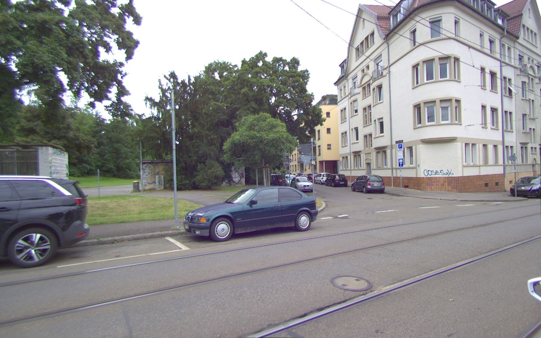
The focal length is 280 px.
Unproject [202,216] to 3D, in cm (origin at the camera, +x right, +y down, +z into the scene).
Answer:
(-178, 111, 702)

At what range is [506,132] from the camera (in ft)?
91.7

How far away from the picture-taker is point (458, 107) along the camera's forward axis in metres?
22.6

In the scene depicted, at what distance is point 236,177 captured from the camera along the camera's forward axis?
27121mm

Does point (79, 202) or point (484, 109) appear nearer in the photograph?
point (79, 202)

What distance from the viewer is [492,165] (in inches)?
1023

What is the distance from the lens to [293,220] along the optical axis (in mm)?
8460

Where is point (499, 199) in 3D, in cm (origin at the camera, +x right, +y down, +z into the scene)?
(1336, 163, 1635)

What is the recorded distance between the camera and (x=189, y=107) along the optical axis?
2261 centimetres

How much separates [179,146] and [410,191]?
18760 millimetres

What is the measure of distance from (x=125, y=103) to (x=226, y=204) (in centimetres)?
767

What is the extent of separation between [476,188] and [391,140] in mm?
8059

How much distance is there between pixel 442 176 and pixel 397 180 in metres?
4.28

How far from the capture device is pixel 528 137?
31.5 metres

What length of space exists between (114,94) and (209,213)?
313 inches

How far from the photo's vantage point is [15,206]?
4935 mm

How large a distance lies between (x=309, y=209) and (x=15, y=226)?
22.9 ft

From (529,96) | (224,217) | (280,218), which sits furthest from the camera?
(529,96)

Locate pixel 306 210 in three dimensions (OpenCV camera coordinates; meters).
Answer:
(1.06, 1.20, 8.75)

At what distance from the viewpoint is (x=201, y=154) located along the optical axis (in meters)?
24.0

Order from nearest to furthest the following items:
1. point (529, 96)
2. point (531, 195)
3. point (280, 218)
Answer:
1. point (280, 218)
2. point (531, 195)
3. point (529, 96)

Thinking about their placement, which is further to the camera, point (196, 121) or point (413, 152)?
point (413, 152)

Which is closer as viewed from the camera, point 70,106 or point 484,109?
point 484,109
